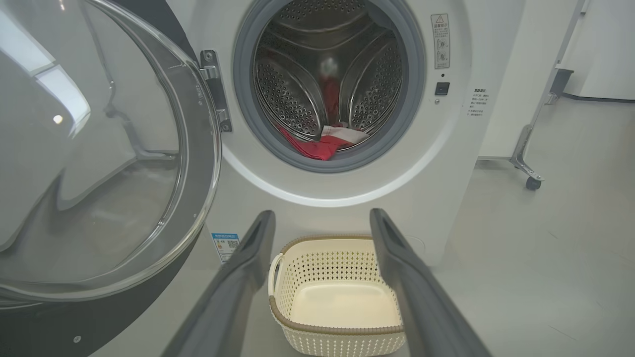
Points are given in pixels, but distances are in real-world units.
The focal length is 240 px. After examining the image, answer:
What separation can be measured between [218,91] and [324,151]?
243 mm

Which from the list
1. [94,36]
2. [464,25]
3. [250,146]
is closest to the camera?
[94,36]

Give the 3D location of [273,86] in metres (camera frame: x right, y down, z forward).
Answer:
(-0.103, -0.240, 0.551)

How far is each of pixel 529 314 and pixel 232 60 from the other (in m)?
1.01

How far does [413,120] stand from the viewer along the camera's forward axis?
1.564ft

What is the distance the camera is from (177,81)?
11.77 inches

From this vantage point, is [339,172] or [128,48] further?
[339,172]

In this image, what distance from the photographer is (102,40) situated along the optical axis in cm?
23.1

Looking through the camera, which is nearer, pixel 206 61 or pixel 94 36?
pixel 94 36

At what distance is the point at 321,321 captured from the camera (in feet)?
1.76

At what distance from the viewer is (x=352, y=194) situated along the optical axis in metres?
0.57

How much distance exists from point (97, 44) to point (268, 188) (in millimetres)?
381

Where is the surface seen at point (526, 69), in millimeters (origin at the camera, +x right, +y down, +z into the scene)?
(865, -507, 962)

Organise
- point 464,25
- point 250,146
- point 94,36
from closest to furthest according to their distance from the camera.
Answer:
1. point 94,36
2. point 464,25
3. point 250,146

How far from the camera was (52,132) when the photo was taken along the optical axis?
207 mm

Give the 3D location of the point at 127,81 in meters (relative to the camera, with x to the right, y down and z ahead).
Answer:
(-0.220, -0.126, 0.268)

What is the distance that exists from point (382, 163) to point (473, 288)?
20.76 inches

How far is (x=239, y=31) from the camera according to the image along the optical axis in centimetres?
40.8

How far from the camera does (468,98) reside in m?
0.43

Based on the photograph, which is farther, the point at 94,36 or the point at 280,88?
the point at 280,88

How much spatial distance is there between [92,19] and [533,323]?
1.09m

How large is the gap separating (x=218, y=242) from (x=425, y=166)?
53.7cm

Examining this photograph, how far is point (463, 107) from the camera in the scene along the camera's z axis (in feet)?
1.44
